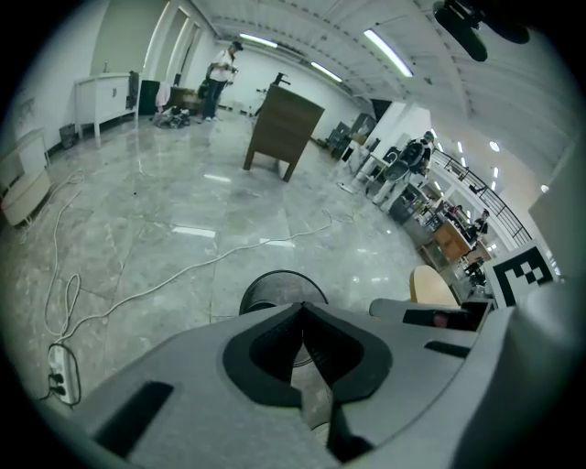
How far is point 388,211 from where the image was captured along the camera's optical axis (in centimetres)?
239.1

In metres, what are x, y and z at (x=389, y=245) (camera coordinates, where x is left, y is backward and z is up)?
(-1.099, -1.480, -0.124)

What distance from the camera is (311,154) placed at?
2.818 metres

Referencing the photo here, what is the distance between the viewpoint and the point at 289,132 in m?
0.956

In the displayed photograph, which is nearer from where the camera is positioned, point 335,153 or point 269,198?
point 269,198

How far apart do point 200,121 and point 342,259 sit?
2.938 metres

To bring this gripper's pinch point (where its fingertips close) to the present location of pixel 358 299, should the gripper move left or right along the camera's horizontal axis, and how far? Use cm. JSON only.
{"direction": "right", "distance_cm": 35.2}

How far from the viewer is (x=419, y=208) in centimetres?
215.6

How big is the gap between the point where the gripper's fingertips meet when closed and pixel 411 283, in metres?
0.345

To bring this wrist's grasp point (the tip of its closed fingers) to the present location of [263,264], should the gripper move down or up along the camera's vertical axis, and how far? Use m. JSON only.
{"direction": "down", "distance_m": 0.087}

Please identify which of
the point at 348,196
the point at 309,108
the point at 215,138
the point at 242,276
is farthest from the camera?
the point at 348,196

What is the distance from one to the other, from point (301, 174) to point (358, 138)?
3.403 m

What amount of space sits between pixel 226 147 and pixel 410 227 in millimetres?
3289

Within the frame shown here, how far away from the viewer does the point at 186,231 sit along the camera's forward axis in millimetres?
547

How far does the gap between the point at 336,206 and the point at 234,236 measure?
1.124 m

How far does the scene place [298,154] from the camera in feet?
3.658

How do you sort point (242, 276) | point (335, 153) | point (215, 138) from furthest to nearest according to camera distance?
1. point (335, 153)
2. point (215, 138)
3. point (242, 276)

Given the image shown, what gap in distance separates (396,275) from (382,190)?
1.753 metres

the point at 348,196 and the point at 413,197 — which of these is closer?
the point at 348,196

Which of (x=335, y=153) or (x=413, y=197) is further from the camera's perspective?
(x=335, y=153)

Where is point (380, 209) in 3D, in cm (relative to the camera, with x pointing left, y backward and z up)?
(-154.2, -234.1, 47.7)

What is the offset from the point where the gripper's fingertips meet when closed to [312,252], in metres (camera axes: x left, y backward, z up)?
(-0.082, -0.723, -0.054)

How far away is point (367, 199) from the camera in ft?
7.709

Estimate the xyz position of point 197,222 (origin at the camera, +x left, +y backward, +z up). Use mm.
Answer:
(507, -606, 64)

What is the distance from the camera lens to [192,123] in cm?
147.8

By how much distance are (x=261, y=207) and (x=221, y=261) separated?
467 millimetres

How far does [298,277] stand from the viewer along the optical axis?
383mm
